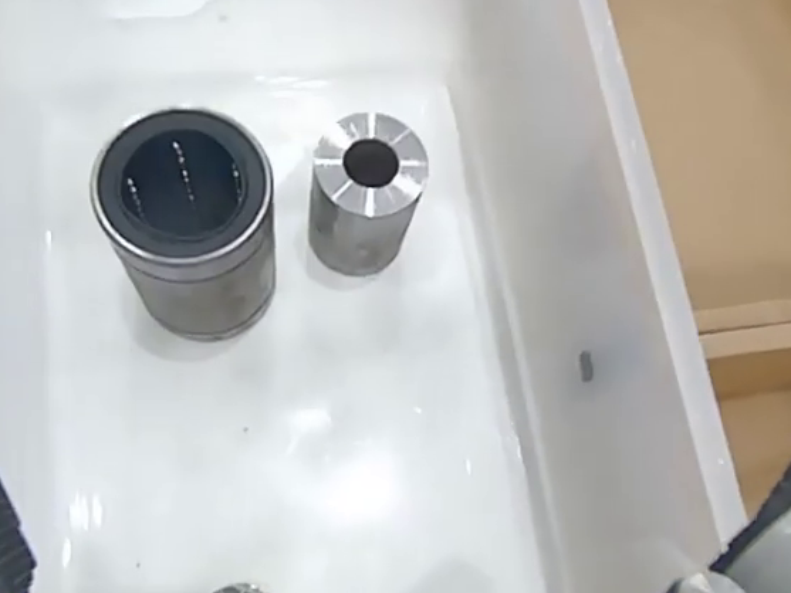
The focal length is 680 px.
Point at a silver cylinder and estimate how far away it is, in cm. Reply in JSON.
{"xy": [369, 166], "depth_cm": 22.1}
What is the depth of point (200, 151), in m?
0.202
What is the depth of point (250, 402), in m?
0.249
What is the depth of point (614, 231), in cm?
18.5
